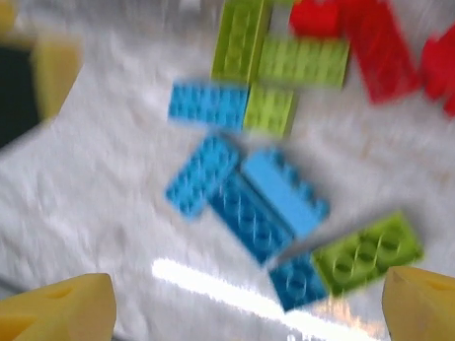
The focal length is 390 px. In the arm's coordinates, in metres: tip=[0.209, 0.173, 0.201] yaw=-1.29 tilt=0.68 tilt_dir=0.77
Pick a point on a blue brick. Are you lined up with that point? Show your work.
Blue brick: at (289, 195)
Spot straight below the gripper: (344, 227)
Offset right in the image: about -0.030 m
Offset up in the image: about 0.023 m
Image right, in the arm's axes = (cos(yaw), sin(yaw)) = (cos(-1.29), sin(-1.29)) = (0.277, -0.961)
Image up, in the arm's axes = (-sin(yaw), cos(yaw)) = (0.961, 0.277)
Move = offset right * image right + offset up * image up = -0.030 * (0.277, -0.961) + 0.023 * (0.961, 0.277) = (0.014, 0.035) m
Target = tip + move = (0.209, 0.173) + (0.014, 0.035) = (0.223, 0.208) m
Distance to move = sqrt(0.014^2 + 0.035^2) = 0.038 m
Lined up (within 0.02 m)? 0.038 >= 0.02, so no
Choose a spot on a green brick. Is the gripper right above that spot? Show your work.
Green brick: at (359, 257)
Spot straight below the gripper: (344, 227)
Offset right in the image: about 0.011 m
Offset up in the image: about -0.018 m
Image right, in the arm's axes = (cos(yaw), sin(yaw)) = (cos(-1.29), sin(-1.29)) = (0.277, -0.961)
Image up, in the arm's axes = (-sin(yaw), cos(yaw)) = (0.961, 0.277)
Move = offset right * image right + offset up * image up = 0.011 * (0.277, -0.961) + (-0.018) * (0.961, 0.277) = (-0.014, -0.016) m
Target = tip + move = (0.209, 0.173) + (-0.014, -0.016) = (0.195, 0.157) m
Distance to move = sqrt((-0.014)^2 + (-0.016)^2) = 0.021 m
Lined up (within 0.02 m)? 0.021 >= 0.02, so no
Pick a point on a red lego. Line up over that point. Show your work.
Red lego: at (314, 18)
Spot straight below the gripper: (344, 227)
Offset right in the image: about -0.008 m
Offset up in the image: about 0.140 m
Image right, in the arm's axes = (cos(yaw), sin(yaw)) = (cos(-1.29), sin(-1.29)) = (0.277, -0.961)
Image up, in the arm's axes = (-sin(yaw), cos(yaw)) = (0.961, 0.277)
Move = offset right * image right + offset up * image up = -0.008 * (0.277, -0.961) + 0.140 * (0.961, 0.277) = (0.132, 0.046) m
Target = tip + move = (0.209, 0.173) + (0.132, 0.046) = (0.341, 0.219) m
Distance to move = sqrt(0.132^2 + 0.046^2) = 0.140 m
Lined up to begin with (within 0.02 m)? 0.140 >= 0.02, so no
